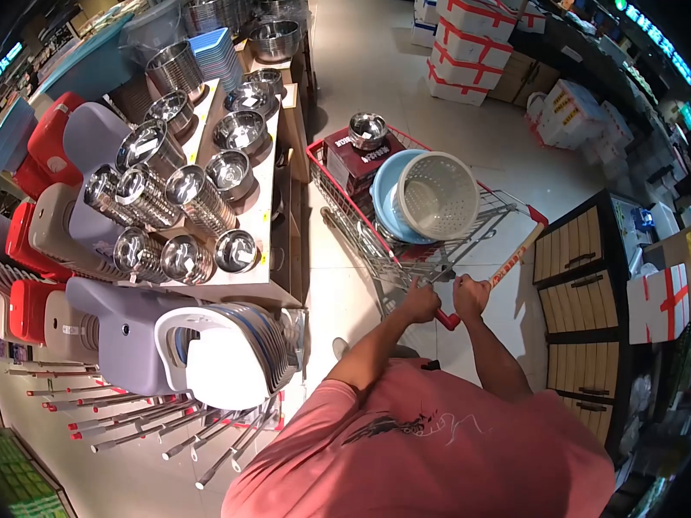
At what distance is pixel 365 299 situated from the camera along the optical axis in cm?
149.2

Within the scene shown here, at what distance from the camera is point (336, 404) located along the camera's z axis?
32.9 cm

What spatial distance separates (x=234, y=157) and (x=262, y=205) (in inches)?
7.04

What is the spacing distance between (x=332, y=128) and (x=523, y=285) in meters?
1.881

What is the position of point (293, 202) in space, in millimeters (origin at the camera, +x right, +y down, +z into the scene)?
(-302, -334, 1512)

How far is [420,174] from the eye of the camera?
0.853 m

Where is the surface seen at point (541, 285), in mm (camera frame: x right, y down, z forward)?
(1380, 172, 1475)

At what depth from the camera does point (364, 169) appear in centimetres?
90.1

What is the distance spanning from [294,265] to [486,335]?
1.078m

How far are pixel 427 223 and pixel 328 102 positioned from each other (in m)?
1.629

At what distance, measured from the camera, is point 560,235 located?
130.9 centimetres

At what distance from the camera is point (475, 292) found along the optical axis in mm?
580

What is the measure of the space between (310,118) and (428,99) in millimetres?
1098

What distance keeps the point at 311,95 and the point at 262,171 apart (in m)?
1.387

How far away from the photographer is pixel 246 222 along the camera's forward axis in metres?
0.782

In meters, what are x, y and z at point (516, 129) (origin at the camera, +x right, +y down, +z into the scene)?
(1.679, -1.262, 1.961)

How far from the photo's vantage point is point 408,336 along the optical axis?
1459 millimetres

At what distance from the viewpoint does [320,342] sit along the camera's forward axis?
4.758 ft
